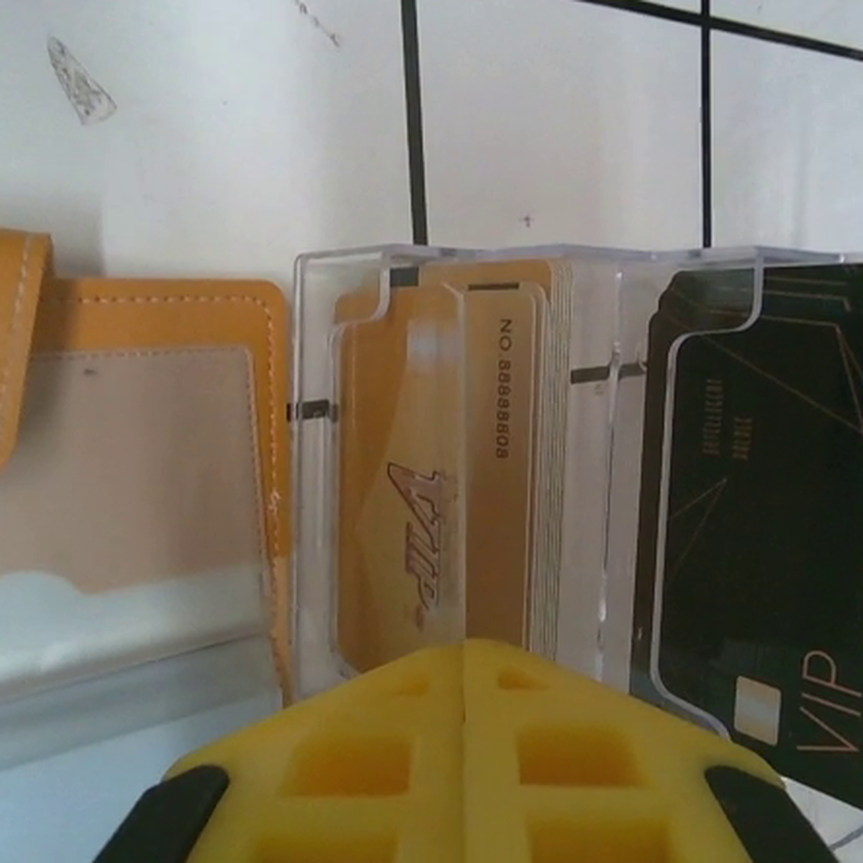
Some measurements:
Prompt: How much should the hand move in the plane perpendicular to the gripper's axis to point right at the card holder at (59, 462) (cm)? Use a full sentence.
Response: To center the card holder at (59, 462) on the tool axis, the gripper moves 7.0 centimeters to the left and 0.3 centimeters up.

